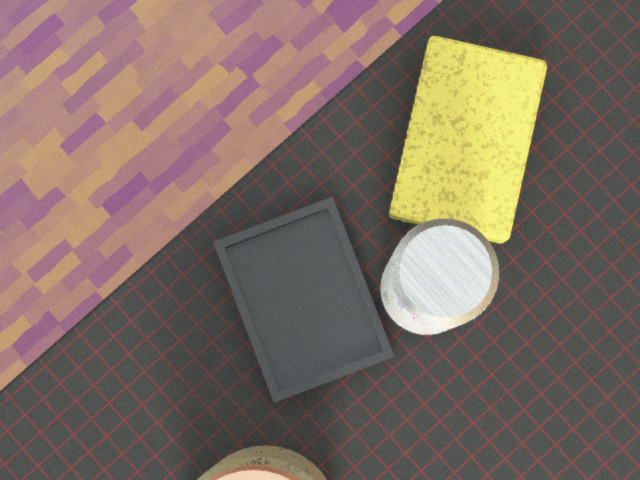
### am i right that point [473, 303] is further from camera than the tray @ [303, 299]
Reply YES or NO.
NO

### please estimate depth for the can @ [439, 277]
[cm] Reply in plain English.
It's roughly 69.5 centimetres from the lens.

### Less than 60 centimetres between the lens and the sponge @ [468, 137]? Reply YES or NO.
NO

